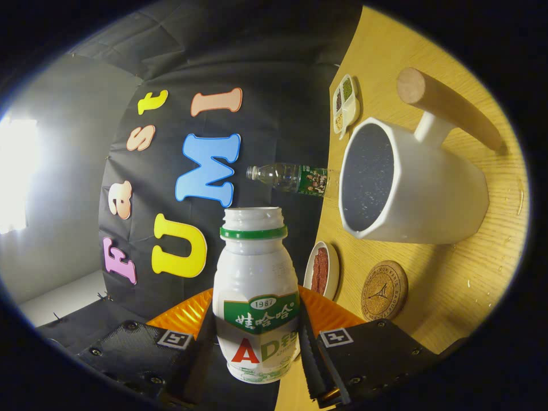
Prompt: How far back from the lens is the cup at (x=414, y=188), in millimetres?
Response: 63

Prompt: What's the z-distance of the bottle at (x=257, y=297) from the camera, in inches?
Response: 3.5

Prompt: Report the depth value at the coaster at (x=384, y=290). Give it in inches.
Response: 6.1

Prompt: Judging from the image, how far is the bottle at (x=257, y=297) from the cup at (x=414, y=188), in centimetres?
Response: 9.7

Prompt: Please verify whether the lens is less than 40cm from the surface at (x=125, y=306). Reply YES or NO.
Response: NO.

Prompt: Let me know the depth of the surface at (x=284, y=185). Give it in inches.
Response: 13.8

